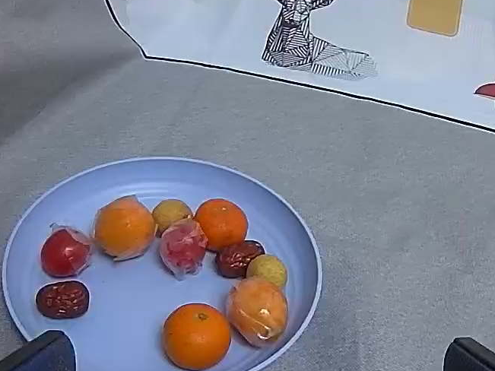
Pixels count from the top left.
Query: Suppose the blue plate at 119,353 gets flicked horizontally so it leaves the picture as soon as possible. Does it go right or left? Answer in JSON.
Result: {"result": "left"}
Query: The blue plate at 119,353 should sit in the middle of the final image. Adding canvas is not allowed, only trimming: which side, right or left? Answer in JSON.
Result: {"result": "right"}
